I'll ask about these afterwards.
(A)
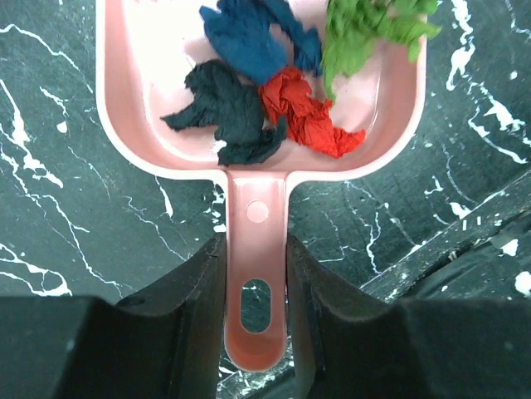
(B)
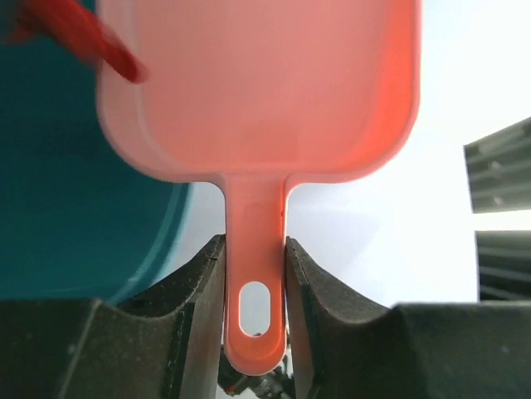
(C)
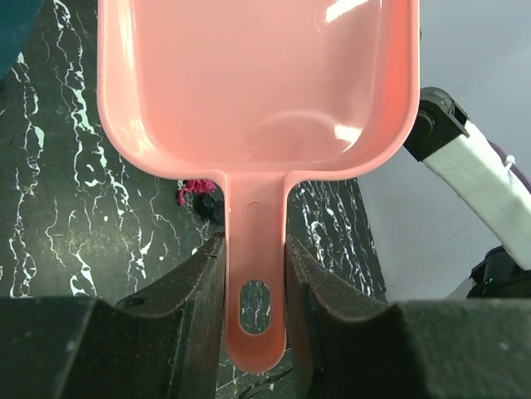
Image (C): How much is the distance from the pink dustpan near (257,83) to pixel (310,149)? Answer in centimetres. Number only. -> 4.2
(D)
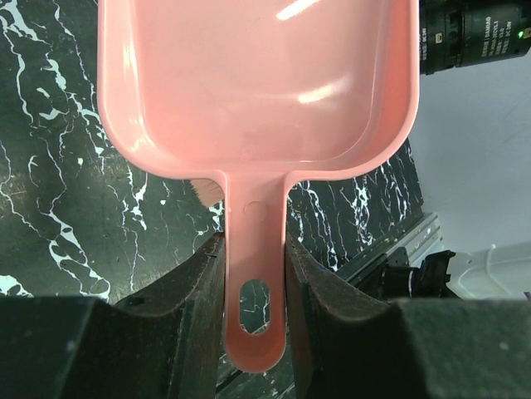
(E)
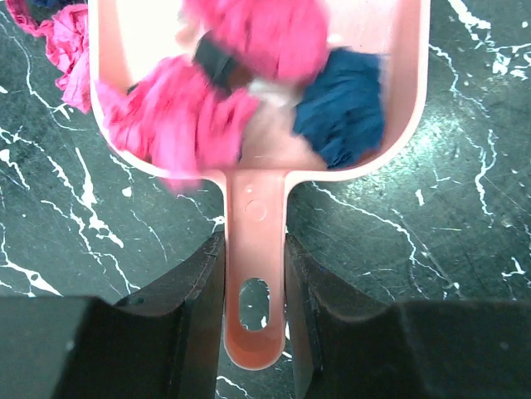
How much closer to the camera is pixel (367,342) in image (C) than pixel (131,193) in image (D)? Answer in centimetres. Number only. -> 29.4
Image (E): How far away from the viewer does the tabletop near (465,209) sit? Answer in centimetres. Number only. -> 16.7
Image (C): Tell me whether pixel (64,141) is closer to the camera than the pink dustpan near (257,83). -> no
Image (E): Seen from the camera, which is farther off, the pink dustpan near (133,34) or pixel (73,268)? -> pixel (73,268)
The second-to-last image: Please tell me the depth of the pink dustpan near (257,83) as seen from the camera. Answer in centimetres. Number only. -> 16.1
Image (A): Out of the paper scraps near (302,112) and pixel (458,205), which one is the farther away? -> pixel (458,205)
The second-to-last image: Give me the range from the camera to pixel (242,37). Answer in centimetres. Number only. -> 15.8
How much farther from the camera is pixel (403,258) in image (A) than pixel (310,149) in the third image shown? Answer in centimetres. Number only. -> 4.7
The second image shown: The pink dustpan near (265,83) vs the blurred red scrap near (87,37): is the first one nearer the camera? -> no
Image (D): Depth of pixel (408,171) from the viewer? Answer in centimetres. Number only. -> 74.5
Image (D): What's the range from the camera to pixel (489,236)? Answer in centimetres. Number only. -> 73.9
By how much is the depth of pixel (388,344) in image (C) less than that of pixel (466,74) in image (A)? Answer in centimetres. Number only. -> 13.4
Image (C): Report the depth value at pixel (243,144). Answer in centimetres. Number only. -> 16.0
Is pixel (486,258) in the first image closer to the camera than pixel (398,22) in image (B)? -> no
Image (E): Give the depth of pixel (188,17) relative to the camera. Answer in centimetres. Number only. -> 15.3
